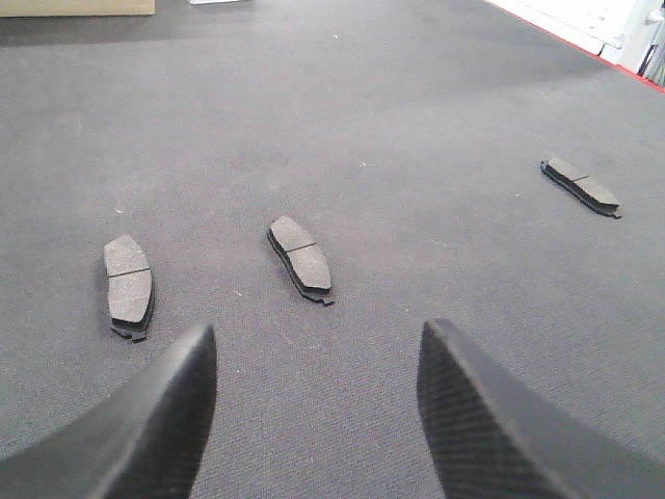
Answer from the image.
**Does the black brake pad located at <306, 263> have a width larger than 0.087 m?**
No

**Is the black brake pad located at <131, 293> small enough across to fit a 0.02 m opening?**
No

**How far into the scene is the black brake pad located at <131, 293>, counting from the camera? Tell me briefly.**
I'd estimate 0.406 m.

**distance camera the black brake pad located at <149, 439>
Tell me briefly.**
The depth is 0.080 m.

